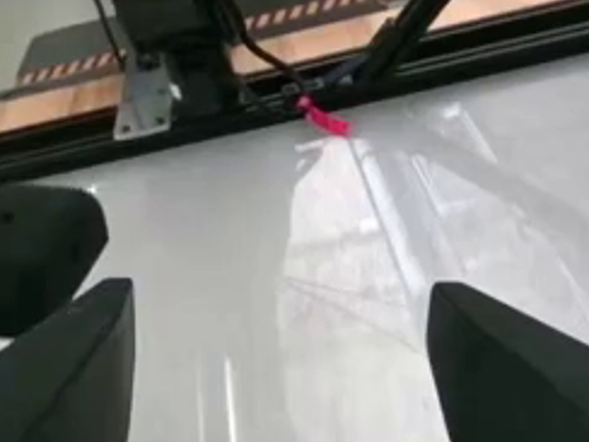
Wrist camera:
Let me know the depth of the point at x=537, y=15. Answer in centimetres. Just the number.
67.9

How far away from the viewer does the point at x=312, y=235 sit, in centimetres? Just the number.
53.2

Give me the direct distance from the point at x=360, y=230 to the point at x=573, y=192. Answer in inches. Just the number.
5.4

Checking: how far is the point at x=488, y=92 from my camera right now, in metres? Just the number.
0.631

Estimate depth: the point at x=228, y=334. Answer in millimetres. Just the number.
471

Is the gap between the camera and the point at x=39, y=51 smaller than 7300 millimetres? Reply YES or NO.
YES

